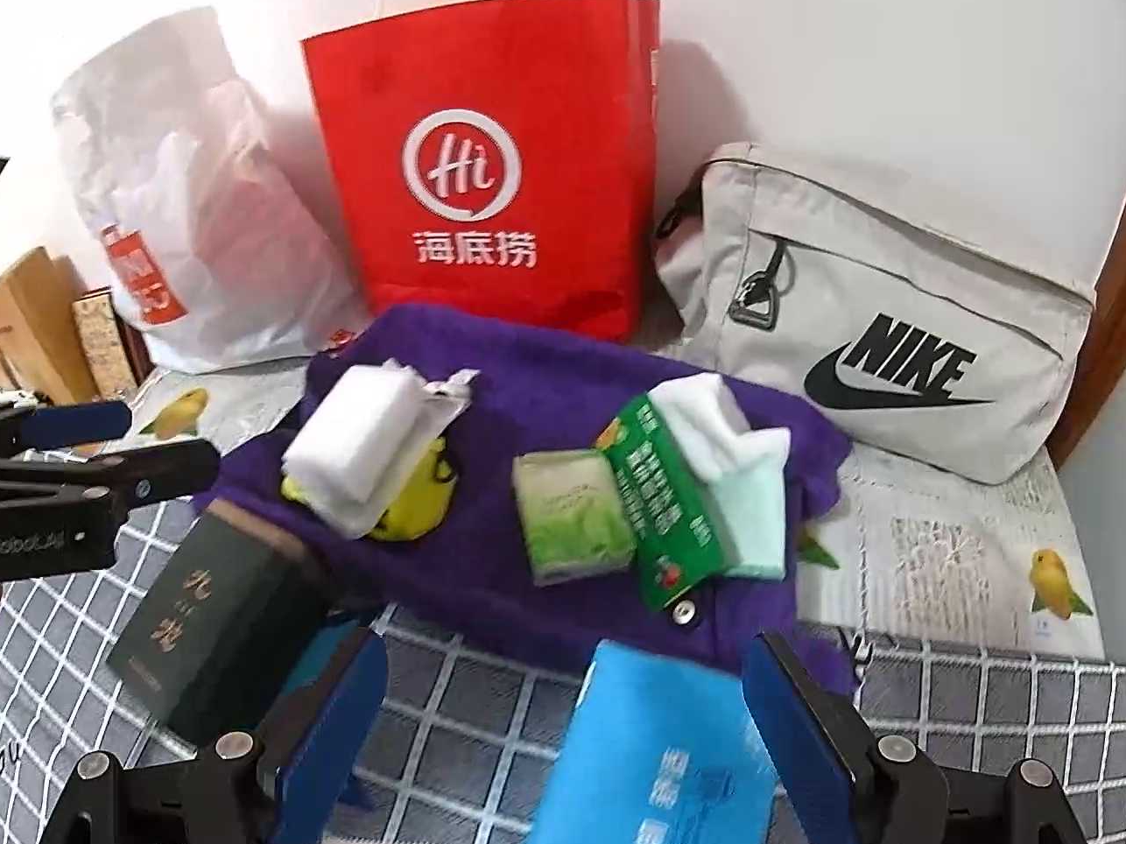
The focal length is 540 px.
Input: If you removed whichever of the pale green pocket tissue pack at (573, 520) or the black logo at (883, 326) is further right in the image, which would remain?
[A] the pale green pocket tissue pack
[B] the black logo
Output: A
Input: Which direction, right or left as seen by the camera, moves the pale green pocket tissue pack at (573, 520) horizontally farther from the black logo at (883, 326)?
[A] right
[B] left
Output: B
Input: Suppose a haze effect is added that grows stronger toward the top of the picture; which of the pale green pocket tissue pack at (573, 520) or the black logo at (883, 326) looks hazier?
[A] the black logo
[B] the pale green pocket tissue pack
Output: A
